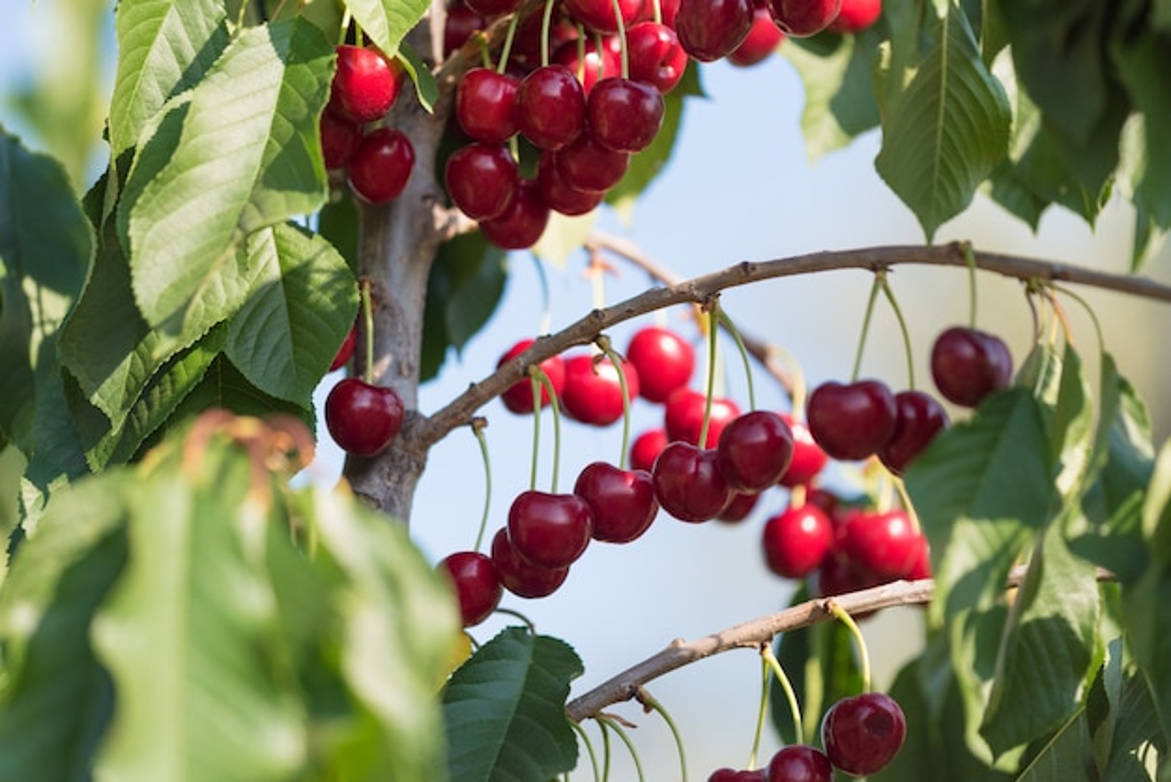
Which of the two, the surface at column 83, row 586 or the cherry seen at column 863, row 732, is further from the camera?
The cherry seen at column 863, row 732
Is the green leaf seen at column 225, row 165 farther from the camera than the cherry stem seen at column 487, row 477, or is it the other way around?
The cherry stem
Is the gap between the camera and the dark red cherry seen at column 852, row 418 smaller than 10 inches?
No
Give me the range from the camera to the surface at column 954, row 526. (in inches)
Roughly 22.4 inches
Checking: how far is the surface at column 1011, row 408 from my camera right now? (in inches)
Roughly 23.2 inches
